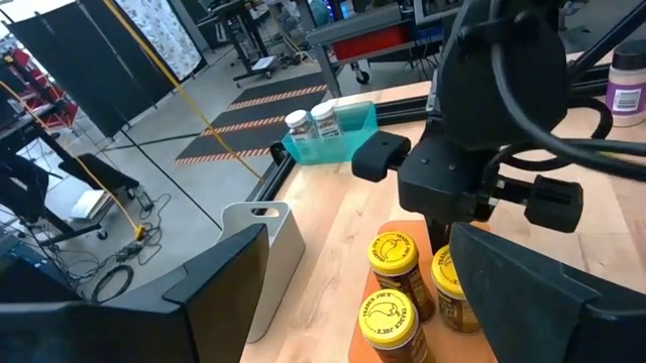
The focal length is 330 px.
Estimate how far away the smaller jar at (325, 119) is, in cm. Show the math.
Real size ≈ 7.2 cm
Opposite edges: (319, 104), (332, 136)
Size in the image = √((332 − 319)² + (136 − 104)²) = 35 px
Distance from the camera = focal length × real size / size in the image = 330 × 7.2 / 35 = 67.9 cm
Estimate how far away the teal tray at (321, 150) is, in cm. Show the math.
Real size ≈ 19.2 cm
Opposite edges: (295, 160), (375, 116)
Size in the image = √((375 − 295)² + (160 − 116)²) = 91 px
Distance from the camera = focal length × real size / size in the image = 330 × 19.2 / 91 = 69.6 cm
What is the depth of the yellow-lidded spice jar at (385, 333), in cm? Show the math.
Real size ≈ 4.4 cm
Opposite edges: (368, 340), (418, 321)
Size in the image = √((418 − 368)² + (340 − 321)²) = 53 px
Distance from the camera = focal length × real size / size in the image = 330 × 4.4 / 53 = 27.4 cm
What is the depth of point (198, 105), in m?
4.493
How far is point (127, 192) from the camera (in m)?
2.974
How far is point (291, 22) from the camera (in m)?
4.496
